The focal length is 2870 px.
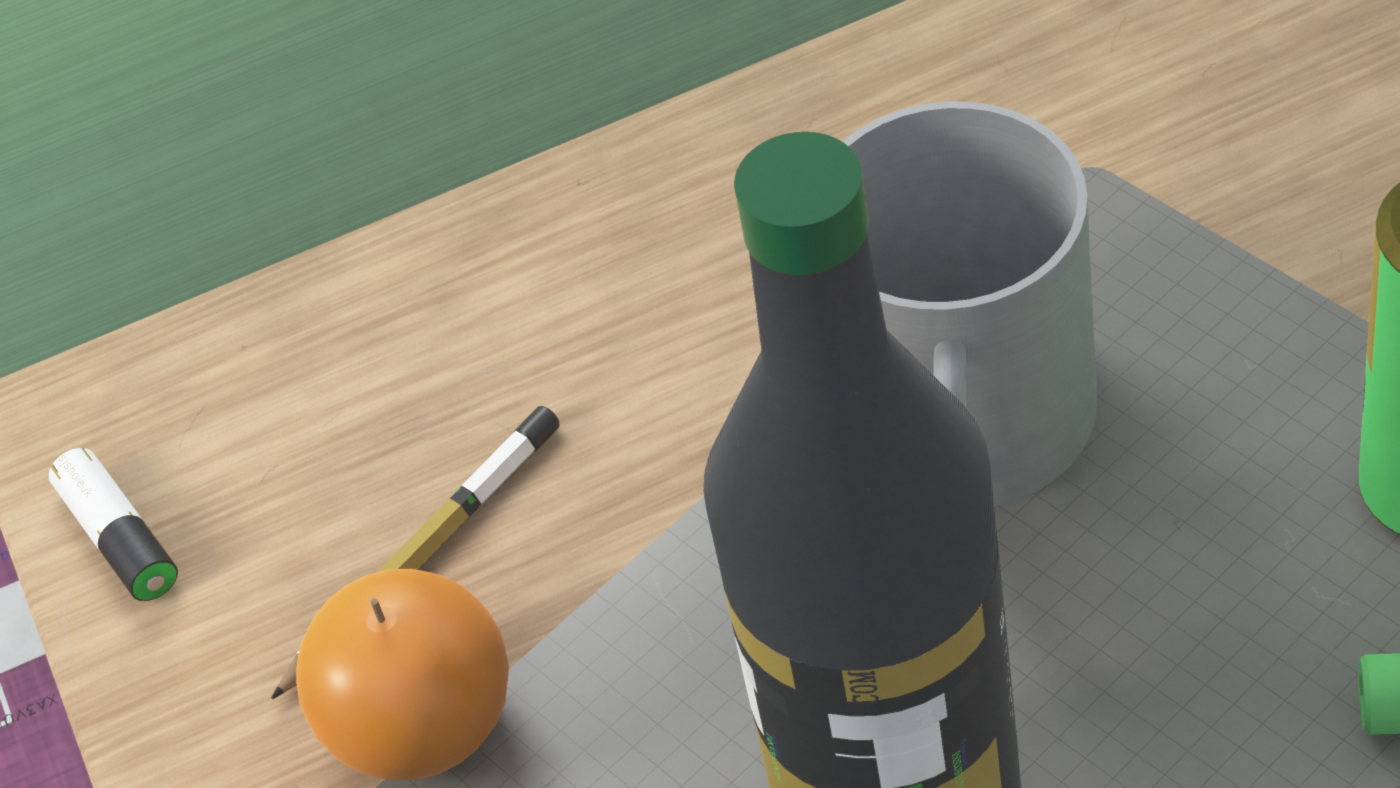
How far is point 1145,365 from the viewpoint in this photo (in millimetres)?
1002

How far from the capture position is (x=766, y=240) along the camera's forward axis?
0.666m

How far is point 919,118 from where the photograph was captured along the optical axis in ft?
3.115

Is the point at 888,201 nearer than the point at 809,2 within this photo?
Yes

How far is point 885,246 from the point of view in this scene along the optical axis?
0.989 meters

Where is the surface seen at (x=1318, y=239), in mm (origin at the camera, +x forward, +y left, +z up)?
(1027, -222, 55)

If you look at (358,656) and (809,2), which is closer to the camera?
(358,656)

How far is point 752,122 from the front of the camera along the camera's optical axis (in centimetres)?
110.3

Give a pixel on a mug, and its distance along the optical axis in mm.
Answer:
[978,237], 995 mm

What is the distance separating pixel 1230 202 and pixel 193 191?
43.3cm

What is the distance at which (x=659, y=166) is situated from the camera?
3.592ft

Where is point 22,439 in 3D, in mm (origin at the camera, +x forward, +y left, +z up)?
(1052, 249, -17)

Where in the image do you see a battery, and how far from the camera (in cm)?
(113, 524), 99.8 cm

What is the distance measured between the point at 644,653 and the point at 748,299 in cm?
15.6

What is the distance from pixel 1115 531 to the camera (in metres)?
0.960

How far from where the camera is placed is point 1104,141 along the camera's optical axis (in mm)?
1071

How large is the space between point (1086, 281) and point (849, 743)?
0.691ft

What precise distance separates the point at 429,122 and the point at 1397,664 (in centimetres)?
51.5

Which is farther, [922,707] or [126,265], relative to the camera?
[126,265]
